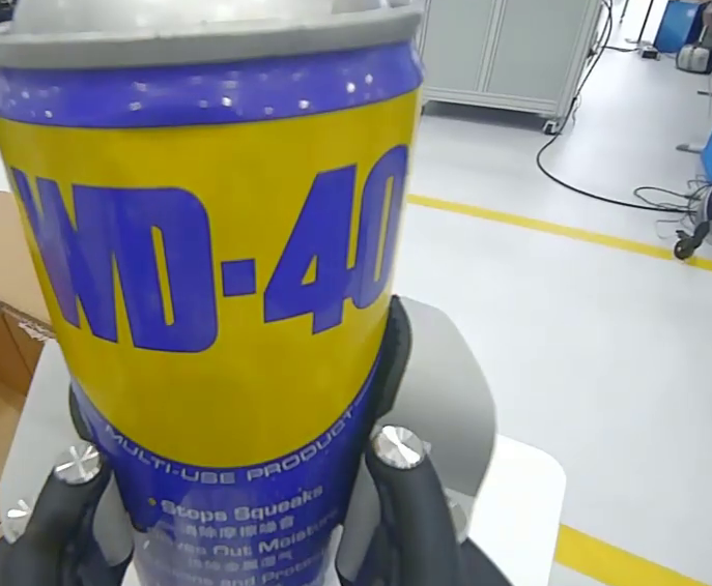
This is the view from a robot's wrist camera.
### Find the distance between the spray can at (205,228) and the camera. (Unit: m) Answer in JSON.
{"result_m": 0.059}

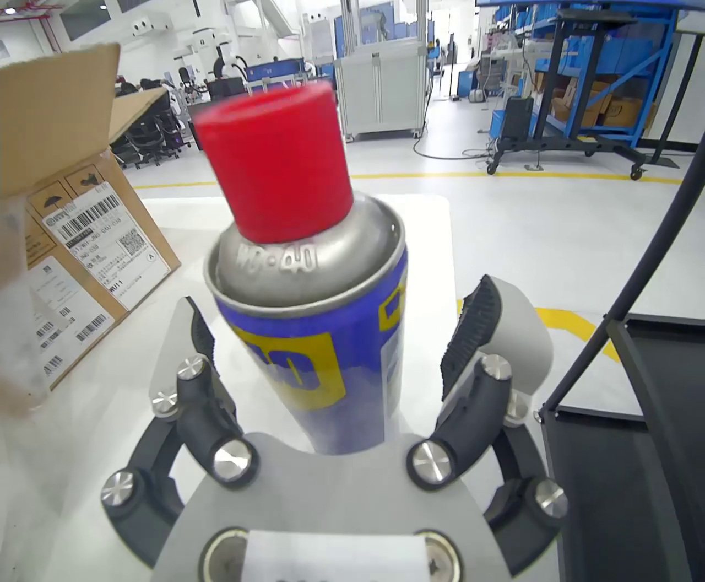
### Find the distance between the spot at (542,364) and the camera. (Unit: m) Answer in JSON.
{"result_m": 0.075}

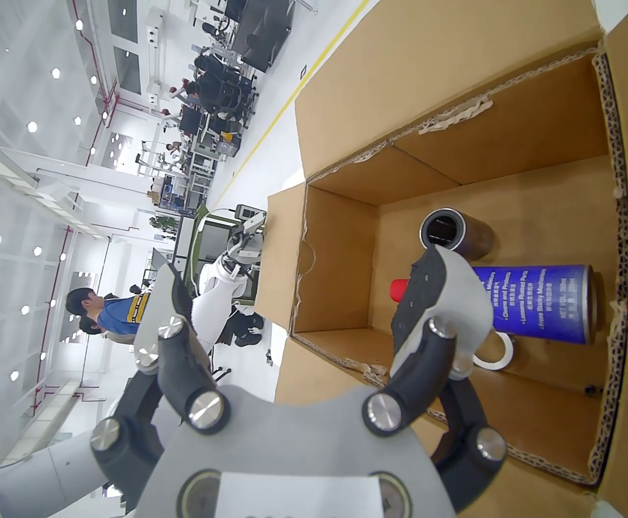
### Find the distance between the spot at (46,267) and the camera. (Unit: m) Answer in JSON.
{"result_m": 4.493}

